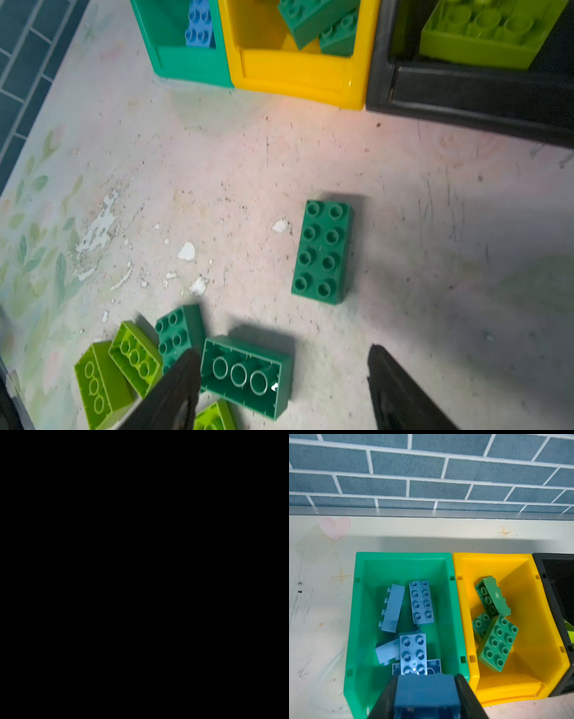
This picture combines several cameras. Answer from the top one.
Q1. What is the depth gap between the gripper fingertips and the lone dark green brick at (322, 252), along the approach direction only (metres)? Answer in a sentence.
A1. Looking down the gripper's axis, the fingertips are behind the lone dark green brick at (322, 252) by 0.081 metres.

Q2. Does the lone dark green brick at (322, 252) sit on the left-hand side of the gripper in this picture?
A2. no

